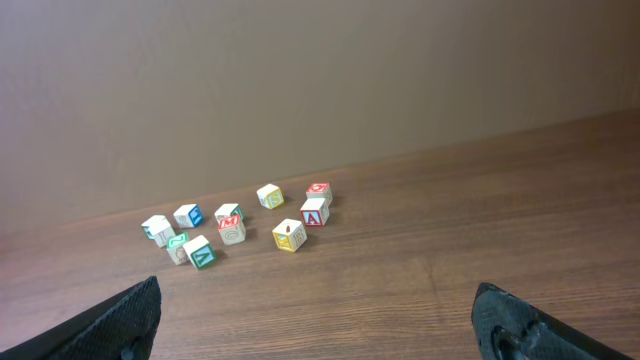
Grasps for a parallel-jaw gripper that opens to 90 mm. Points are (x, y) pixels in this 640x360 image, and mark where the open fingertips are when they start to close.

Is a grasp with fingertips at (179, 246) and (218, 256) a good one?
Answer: Yes

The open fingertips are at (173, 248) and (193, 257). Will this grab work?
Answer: No

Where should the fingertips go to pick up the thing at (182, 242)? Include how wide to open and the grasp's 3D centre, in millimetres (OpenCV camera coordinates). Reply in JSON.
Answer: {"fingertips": [[190, 270], [214, 245]], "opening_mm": 54, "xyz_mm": [-160, 110, 455]}

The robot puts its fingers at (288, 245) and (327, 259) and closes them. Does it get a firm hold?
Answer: No

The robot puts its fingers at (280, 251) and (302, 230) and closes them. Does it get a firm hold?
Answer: Yes

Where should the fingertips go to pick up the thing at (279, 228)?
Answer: [[271, 238], [307, 249]]

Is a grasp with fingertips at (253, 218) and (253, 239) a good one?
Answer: No

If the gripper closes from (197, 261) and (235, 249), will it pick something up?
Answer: No

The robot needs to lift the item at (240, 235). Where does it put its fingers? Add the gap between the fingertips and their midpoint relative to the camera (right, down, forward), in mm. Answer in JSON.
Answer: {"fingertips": [[217, 239], [252, 229]], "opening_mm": 54, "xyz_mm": [-124, 84, 491]}

